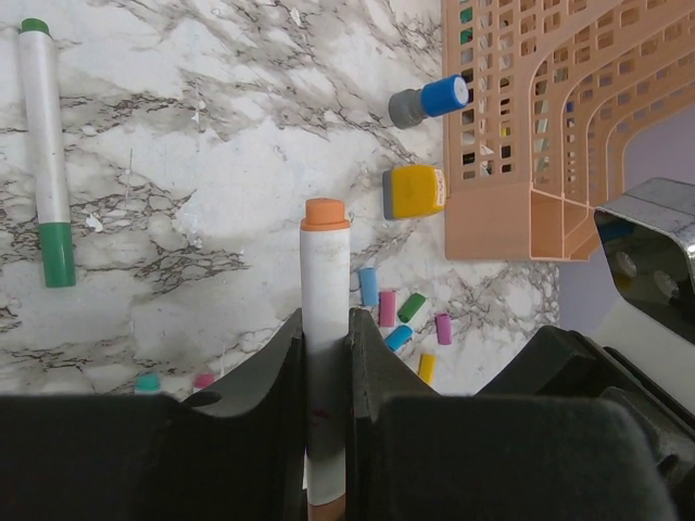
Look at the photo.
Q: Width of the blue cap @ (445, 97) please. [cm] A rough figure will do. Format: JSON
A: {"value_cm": 3}
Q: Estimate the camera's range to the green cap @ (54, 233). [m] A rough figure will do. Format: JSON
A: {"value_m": 0.19}
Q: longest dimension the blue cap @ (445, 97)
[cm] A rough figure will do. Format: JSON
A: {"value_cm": 4}
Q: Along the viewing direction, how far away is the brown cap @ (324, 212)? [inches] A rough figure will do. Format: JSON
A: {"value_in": 4}
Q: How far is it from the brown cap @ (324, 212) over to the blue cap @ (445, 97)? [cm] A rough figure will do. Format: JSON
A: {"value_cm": 28}
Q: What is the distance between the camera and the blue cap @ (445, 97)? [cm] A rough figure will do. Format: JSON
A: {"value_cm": 34}
